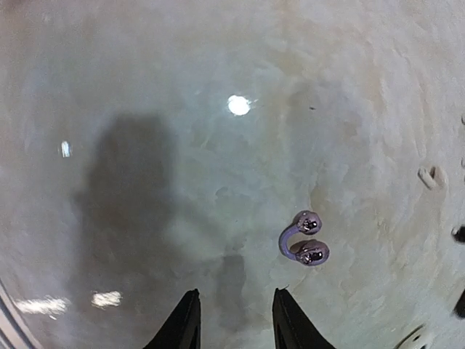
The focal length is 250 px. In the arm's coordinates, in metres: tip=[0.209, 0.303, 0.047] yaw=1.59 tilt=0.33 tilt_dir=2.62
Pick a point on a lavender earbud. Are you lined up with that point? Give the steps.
Lavender earbud: pixel (312, 252)
Going straight down, the gripper lands at: (223, 260)
Offset right in the picture ≈ 0.047 m
Offset up in the picture ≈ 0.004 m
Picture right, in the arm's axes = (cos(yaw), sin(yaw)) = (cos(1.59), sin(1.59)) = (-0.019, 1.000)
Picture up, in the arm's axes = (-sin(yaw), cos(yaw)) = (-1.000, -0.019)
Move = offset right * picture right + offset up * picture up = 0.047 * (-0.019, 1.000) + 0.004 * (-1.000, -0.019) = (-0.005, 0.047) m
New position = tip + move = (0.209, 0.303) + (-0.005, 0.047) = (0.204, 0.350) m
Length of the move = sqrt((-0.005)^2 + 0.047^2) = 0.047 m
Lined up (within 0.02 m)? 0.047 >= 0.02, so no
